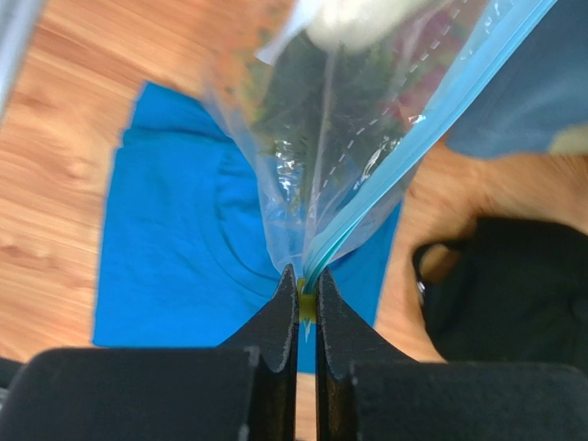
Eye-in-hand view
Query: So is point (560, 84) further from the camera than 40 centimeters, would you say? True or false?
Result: False.
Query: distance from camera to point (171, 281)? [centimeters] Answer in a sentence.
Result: It's 32.6 centimeters away.
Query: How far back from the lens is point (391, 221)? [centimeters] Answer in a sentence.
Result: It's about 35.0 centimeters away.
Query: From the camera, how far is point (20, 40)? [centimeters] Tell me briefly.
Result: About 31.7 centimeters.
